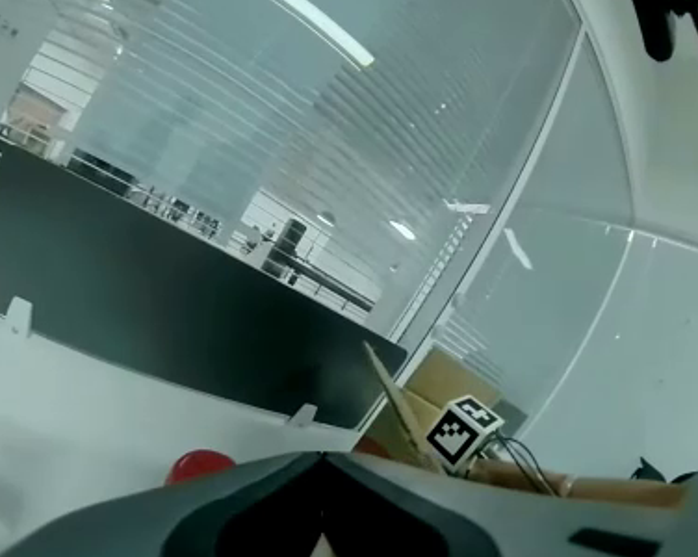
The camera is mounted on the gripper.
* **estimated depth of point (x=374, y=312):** 640 mm
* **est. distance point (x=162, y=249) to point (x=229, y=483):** 369 mm
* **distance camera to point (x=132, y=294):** 331 mm
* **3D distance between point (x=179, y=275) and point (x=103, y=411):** 215 mm
